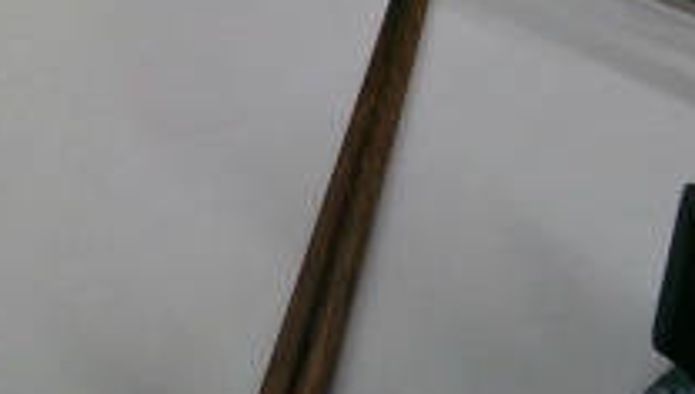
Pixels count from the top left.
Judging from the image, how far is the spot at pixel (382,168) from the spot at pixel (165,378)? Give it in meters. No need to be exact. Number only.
0.07
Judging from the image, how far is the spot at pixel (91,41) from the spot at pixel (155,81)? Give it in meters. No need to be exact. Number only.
0.03
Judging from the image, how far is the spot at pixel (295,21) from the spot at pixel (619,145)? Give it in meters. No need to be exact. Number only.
0.09
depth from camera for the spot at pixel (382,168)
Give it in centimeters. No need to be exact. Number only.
17
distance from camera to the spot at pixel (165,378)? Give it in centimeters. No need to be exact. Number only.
14
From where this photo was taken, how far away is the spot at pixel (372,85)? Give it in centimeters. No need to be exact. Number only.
19
